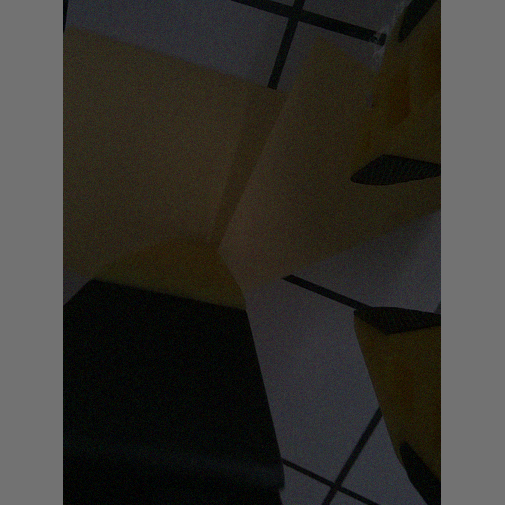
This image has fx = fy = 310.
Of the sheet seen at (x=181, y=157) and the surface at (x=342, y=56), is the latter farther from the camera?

no

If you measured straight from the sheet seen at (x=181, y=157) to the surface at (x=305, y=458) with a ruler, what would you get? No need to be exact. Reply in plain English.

That's roughly 166 millimeters.

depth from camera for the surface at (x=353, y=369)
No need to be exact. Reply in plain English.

Its depth is about 147 millimeters.

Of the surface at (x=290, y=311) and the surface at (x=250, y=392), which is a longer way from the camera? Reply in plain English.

The surface at (x=290, y=311) is more distant.

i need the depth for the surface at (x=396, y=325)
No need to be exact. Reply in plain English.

The surface at (x=396, y=325) sits about 81 millimeters away.

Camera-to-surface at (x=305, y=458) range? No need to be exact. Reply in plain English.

About 165 millimeters from the camera.

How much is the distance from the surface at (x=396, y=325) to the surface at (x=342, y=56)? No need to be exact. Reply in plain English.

Roughly 101 millimeters.

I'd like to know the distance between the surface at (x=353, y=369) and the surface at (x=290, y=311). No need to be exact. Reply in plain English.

Looks like 41 millimeters.

